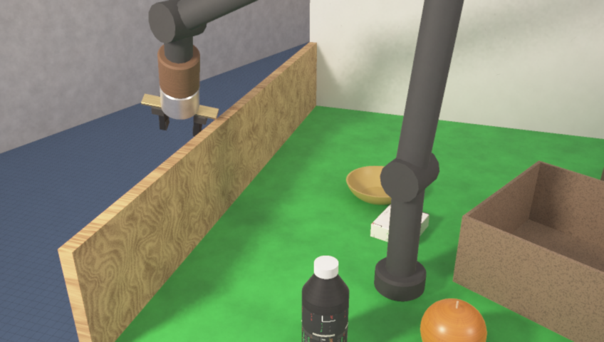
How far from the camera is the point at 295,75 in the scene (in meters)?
1.380

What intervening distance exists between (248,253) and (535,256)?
1.478ft

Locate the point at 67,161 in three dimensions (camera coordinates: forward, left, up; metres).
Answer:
(2.690, 1.095, 0.045)

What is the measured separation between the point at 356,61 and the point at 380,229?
63.5 cm

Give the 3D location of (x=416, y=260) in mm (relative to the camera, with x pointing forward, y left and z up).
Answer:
(859, -170, -133)

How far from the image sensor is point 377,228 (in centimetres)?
100.4

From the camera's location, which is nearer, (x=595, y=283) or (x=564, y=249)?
(x=595, y=283)

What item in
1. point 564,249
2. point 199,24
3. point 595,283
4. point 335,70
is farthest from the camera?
point 335,70

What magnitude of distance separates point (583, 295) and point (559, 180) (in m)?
0.292

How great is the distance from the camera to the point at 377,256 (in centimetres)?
96.7

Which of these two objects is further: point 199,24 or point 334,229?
point 334,229

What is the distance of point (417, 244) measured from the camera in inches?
33.17

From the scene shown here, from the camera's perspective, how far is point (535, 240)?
1004 millimetres

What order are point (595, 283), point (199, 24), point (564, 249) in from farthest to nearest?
point (564, 249) → point (199, 24) → point (595, 283)

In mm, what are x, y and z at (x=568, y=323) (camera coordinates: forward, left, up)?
(788, -364, -209)

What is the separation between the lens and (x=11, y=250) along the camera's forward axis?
2.054m

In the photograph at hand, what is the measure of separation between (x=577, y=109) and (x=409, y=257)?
2.584ft

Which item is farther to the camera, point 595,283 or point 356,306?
point 356,306

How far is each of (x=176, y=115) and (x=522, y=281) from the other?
616 mm

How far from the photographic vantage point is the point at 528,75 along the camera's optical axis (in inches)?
54.56

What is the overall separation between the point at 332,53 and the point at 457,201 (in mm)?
580

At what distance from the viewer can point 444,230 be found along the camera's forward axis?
1.037 m

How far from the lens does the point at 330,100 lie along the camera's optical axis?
5.171 feet
